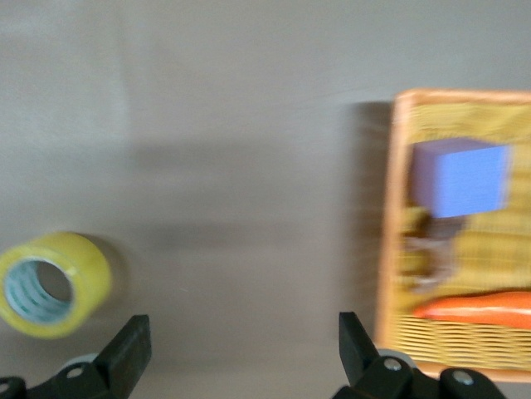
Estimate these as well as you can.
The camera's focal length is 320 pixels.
Prompt: What's the distance between the gripper's fingertips and the tape at 31,311?
Response: 31.6 centimeters

Prompt: What side-to-side motion aligns the claw with the yellow basket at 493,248?
Response: 27.2 centimeters right

Prompt: Would moving the gripper 40 centimeters in its pointing direction leave it still before the yellow basket?
Response: nope

